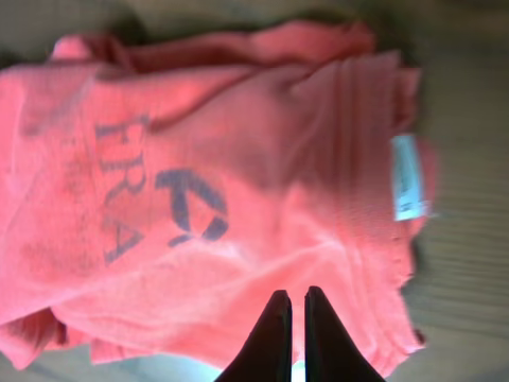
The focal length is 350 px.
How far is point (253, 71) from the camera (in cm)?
13.3
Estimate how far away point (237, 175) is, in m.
0.13
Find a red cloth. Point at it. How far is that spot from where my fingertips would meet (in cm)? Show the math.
Where the fingertips would meet: pixel (295, 316), depth ≈ 9.5 cm
Red cloth: pixel (175, 163), depth ≈ 13.2 cm
Ahead = object depth - fingertip depth = 13.2 - 9.5 = 3.7 cm
Right of the fingertips ≈ -4.6 cm
Down from the fingertips ≈ -4.5 cm
Straight-line distance = √(ahead² + right² + down²) = √(3.7² + (-4.6)² + (-4.5)²) = 7.4 cm
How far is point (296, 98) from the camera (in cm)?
12.8
